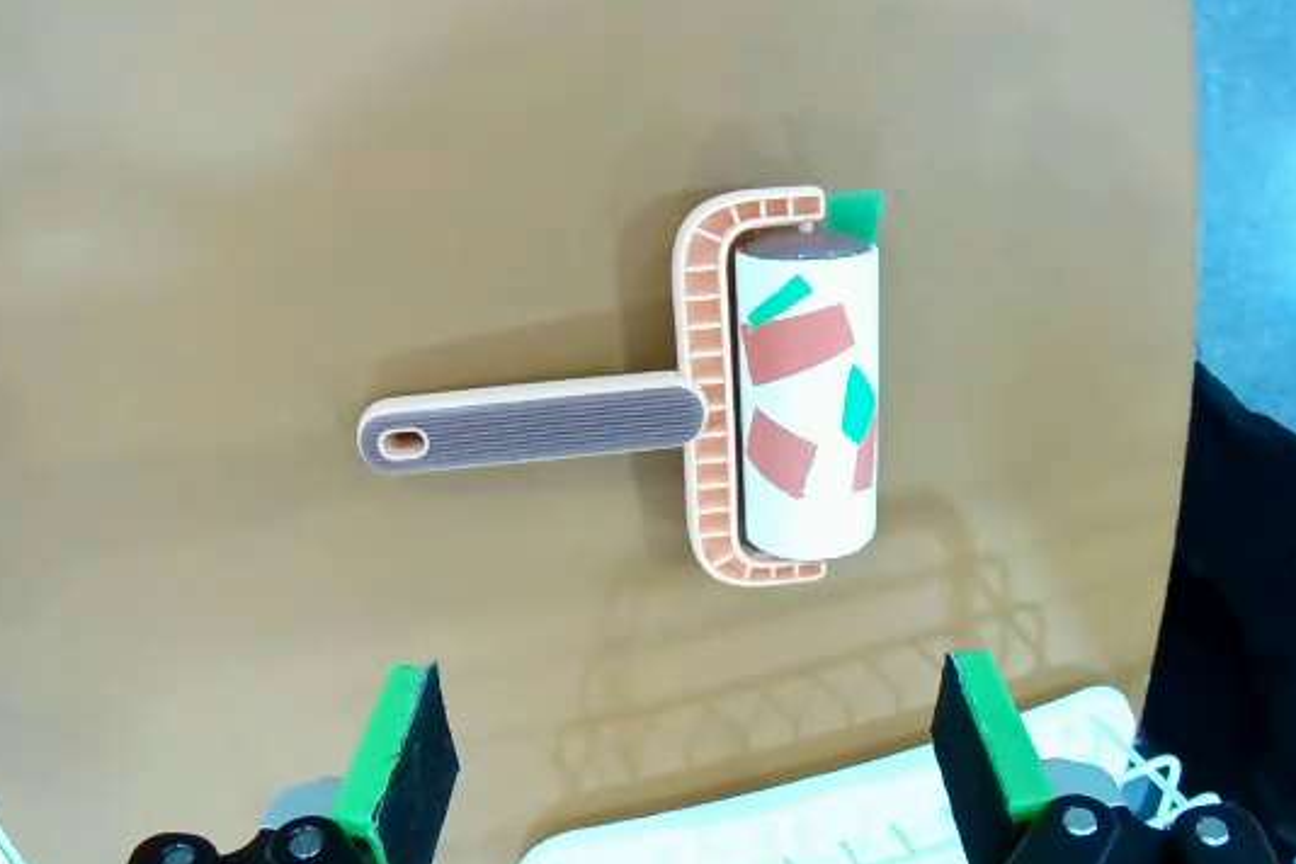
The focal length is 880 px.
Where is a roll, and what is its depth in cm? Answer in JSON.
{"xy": [809, 307], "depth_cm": 25.7}
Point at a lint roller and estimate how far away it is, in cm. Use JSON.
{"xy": [765, 404], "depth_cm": 27.4}
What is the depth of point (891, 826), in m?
0.368
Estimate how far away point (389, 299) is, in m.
0.276
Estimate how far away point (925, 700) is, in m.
0.379
